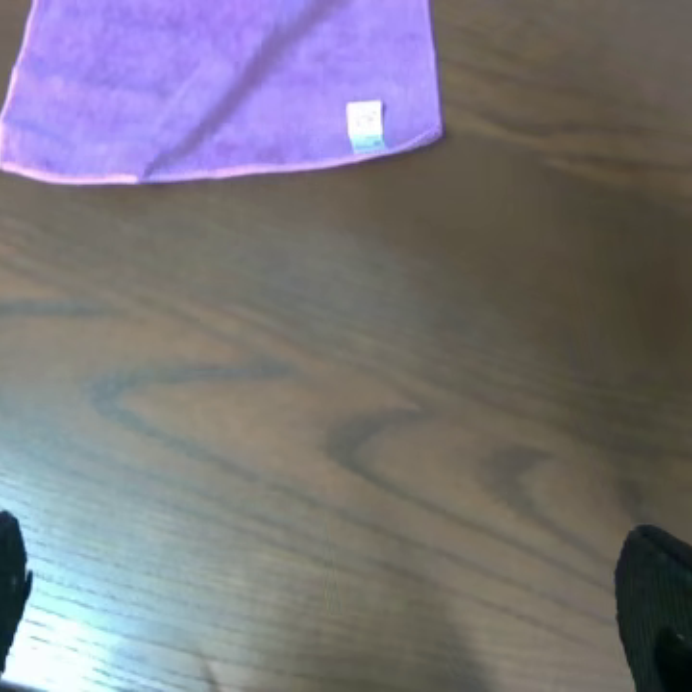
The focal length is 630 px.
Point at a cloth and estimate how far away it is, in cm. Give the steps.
Location: (172, 89)
Opposite edges: (8, 92), (437, 92)
Size in the image = 437 - 8 = 429 px
Actual size: about 26.5 cm
Distance from the camera = focal length * actual size / size in the image = 630 * 26.5 / 429 = 38.9 cm
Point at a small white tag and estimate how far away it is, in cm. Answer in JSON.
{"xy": [364, 108], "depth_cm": 39.2}
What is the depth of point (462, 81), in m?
0.404
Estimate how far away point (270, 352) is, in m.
0.360
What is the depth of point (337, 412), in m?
0.357
